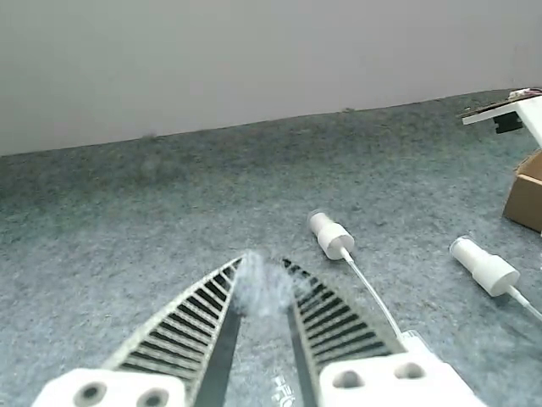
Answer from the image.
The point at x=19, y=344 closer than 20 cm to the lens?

No.

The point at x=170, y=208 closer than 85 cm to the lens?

Yes.

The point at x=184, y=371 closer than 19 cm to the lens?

Yes.

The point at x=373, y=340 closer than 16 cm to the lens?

Yes.

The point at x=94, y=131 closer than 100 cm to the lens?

Yes.

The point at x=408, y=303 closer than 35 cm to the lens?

Yes.

